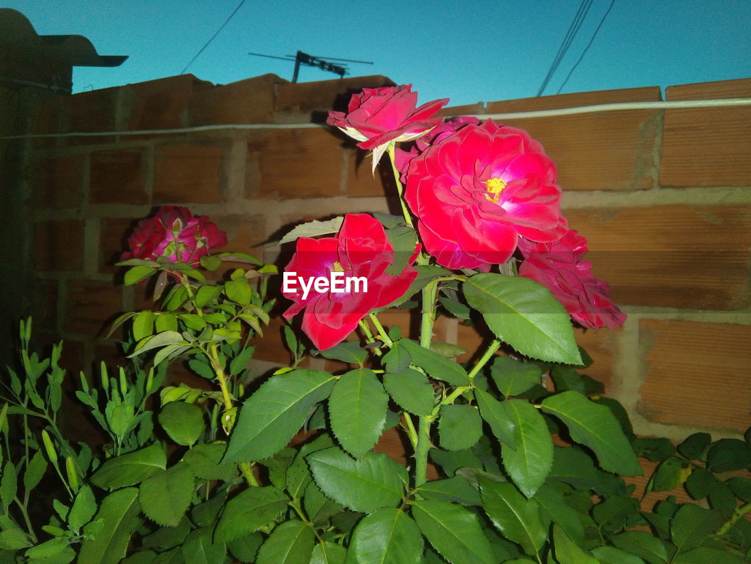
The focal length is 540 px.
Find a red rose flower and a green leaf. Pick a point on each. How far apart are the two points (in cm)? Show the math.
Red rose flower: pixel (483, 195), depth ≈ 32.0 cm
Green leaf: pixel (523, 316), depth ≈ 31.7 cm
Offset in the image plane ≈ 7.6 cm
Depth offset = 32.0 − 31.7 = 0.3 cm
Straight-line distance = √(offset in the image plane² + depth offset²) = √(7.6² + 0.3²) = 7.6 cm
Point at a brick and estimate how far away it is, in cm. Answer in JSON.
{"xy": [594, 137], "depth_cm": 57.8}
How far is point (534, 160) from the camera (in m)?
0.34
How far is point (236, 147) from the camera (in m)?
0.78
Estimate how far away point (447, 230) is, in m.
0.32
